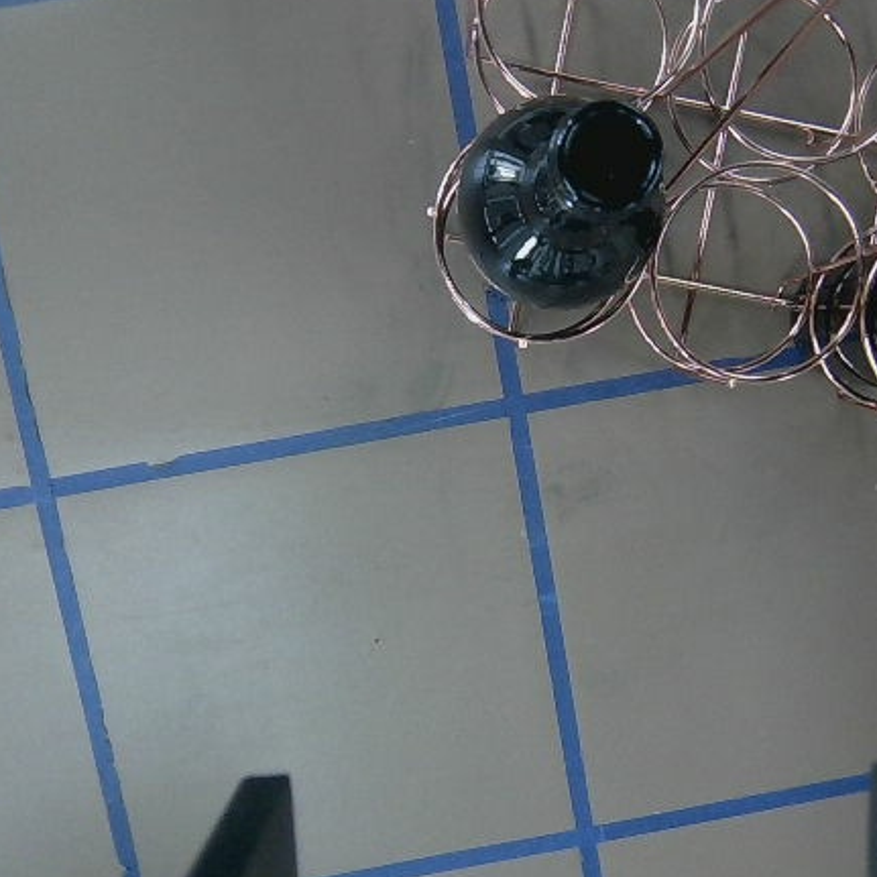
1. Looking down the gripper's axis, how far ahead of the tips is the bottle at (562,182)?
(1) 7.9 cm
(2) 13.3 cm
1
2. vertical gripper-frame offset to the bottle at (562,182)?
(1) down by 11.2 cm
(2) up by 11.2 cm
2
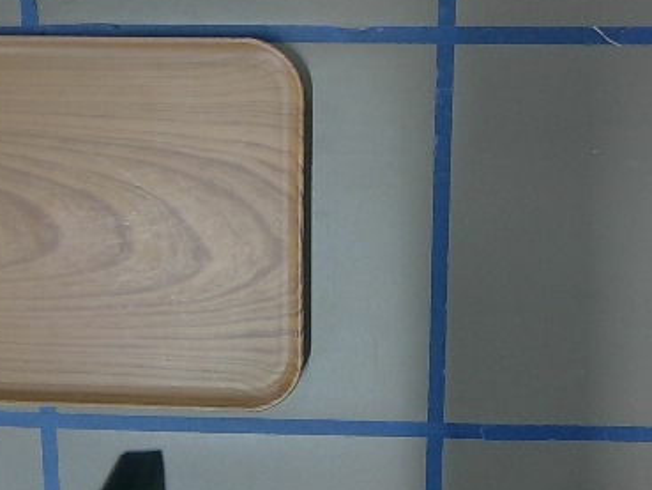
3. Looking down the gripper's axis, how far ahead of the tips is the tray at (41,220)?
(1) 61.2 cm
(2) 33.4 cm
(3) 18.2 cm
(4) 112.1 cm
2
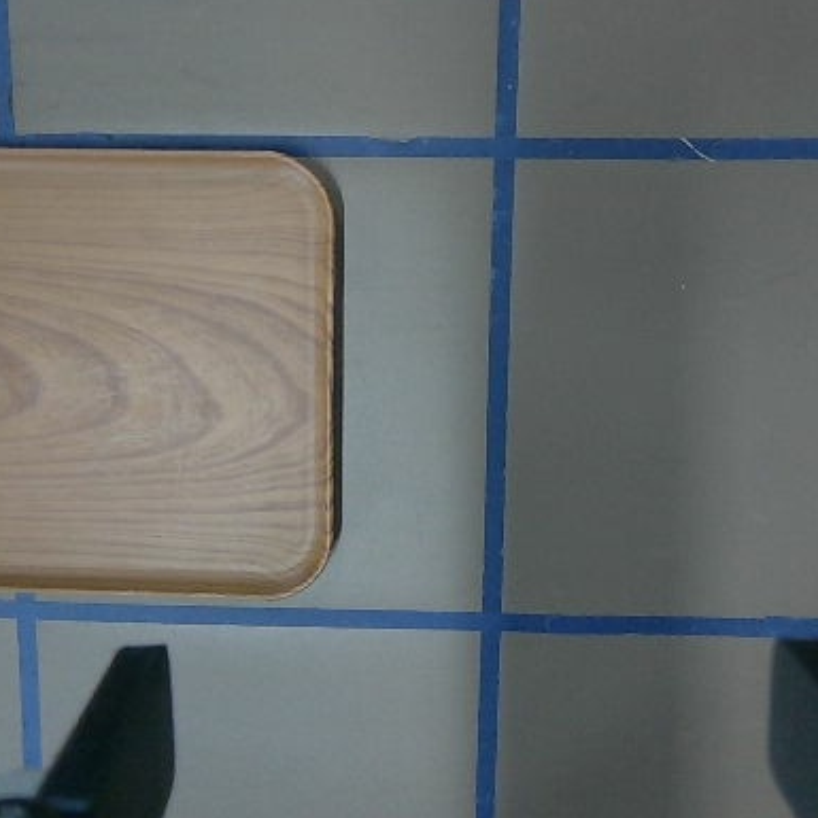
4. Looking down the gripper's axis, how far ahead of the tips is the tray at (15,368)?
(1) 7.1 cm
(2) 15.4 cm
(3) 33.4 cm
3
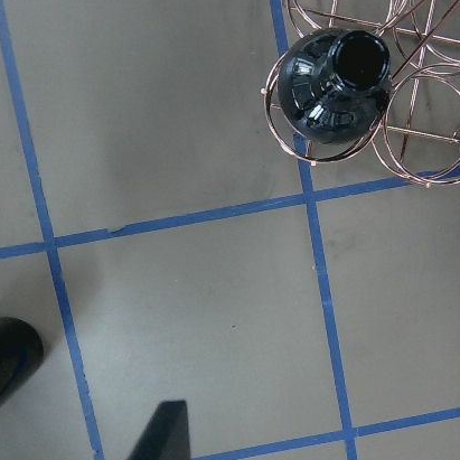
5. Looking down the gripper's axis, how far ahead of the tips is the bottle at (332,83)?
(1) 8.7 cm
(2) 3.2 cm
(3) 5.3 cm
(4) 2.0 cm
1
